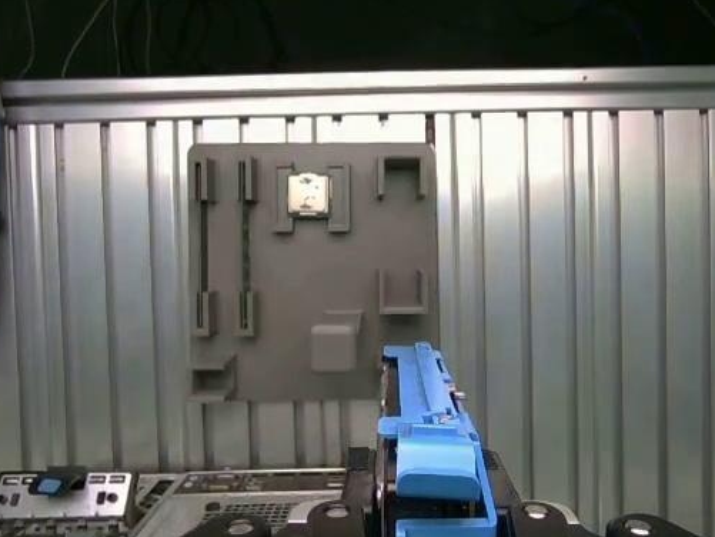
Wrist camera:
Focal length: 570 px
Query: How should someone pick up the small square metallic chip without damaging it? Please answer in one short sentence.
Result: Hold it gently by its edges and avoid touching the contacts underneath.
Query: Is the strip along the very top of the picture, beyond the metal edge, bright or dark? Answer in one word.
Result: Dark
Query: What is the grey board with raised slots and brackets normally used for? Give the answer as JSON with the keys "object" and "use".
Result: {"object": "grey board with raised slots and brackets", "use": "holding parts in place"}
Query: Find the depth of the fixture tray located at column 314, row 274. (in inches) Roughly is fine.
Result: 19 in
